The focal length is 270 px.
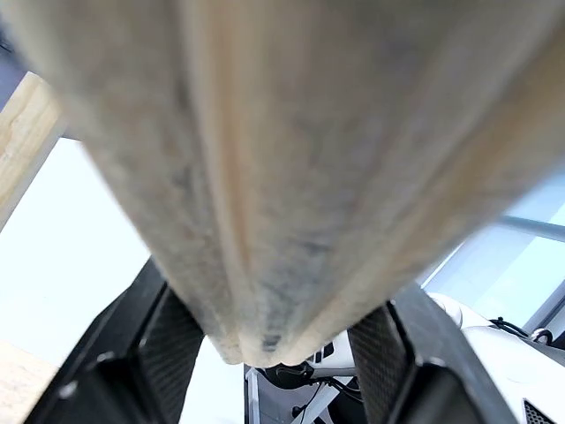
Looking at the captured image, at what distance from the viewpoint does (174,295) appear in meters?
0.063

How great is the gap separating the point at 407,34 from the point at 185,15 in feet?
0.088

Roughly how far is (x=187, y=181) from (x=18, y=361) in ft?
1.192

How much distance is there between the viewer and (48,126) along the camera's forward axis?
0.207 m

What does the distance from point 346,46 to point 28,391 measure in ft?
1.220

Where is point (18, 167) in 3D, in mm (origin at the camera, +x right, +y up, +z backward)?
(-206, 46, -206)

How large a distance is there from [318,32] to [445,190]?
0.099 feet

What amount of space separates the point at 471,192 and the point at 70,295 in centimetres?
48.9

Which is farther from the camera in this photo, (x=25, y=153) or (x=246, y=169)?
(x=25, y=153)

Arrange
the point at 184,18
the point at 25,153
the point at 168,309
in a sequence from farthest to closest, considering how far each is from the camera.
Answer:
the point at 25,153, the point at 168,309, the point at 184,18

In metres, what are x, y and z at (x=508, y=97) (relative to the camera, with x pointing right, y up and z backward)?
(0.031, 0.018, -0.036)

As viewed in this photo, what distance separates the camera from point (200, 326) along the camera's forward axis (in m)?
0.074

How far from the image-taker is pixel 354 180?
34 millimetres

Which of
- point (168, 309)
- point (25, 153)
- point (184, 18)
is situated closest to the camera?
point (184, 18)

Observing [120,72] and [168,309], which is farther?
[168,309]

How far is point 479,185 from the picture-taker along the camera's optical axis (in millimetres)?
41

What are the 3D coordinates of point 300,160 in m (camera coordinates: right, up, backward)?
(0.002, 0.008, -0.032)

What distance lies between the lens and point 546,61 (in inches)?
1.39

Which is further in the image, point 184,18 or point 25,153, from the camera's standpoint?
point 25,153

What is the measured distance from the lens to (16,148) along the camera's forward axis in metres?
0.202

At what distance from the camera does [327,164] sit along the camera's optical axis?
0.106 feet

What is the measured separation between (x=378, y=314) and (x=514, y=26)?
5.6cm

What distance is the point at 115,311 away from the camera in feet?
0.199
